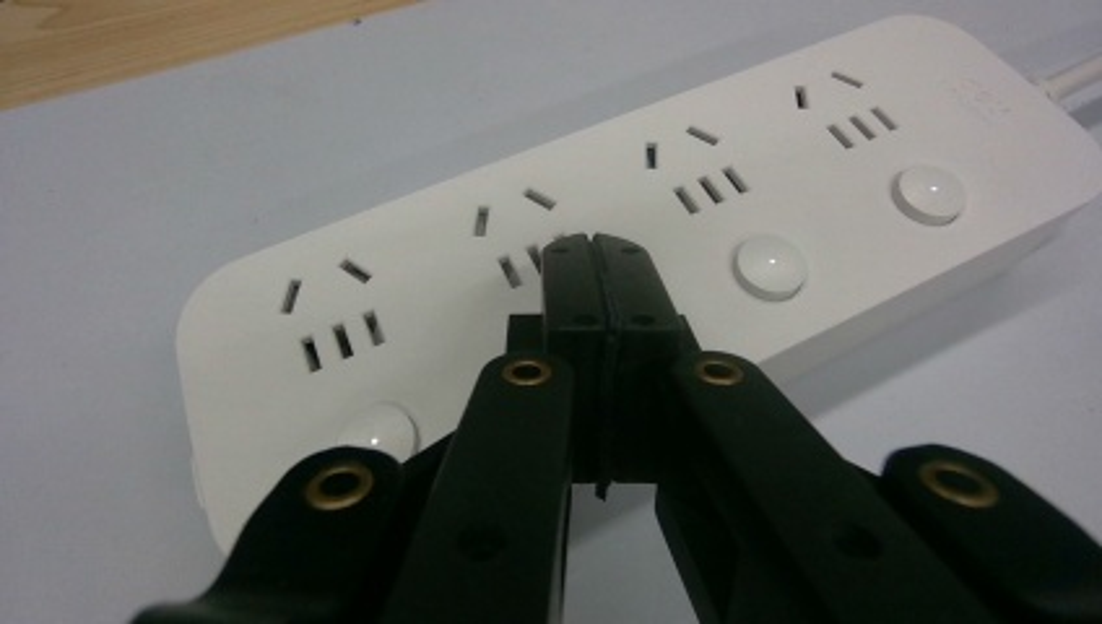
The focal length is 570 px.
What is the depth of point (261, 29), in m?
0.226
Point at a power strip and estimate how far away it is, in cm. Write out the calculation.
Pixel: (827, 188)
Edges: (194, 432), (1063, 115)
Apparent span = √((1063 - 194)² + (432 - 115)²) = 925 px
Actual span ≈ 19.7 cm
Depth = focal length × actual span / apparent span = 570 × 19.7 / 925 = 12.1 cm
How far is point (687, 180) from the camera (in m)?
0.124
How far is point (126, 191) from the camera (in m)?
0.166
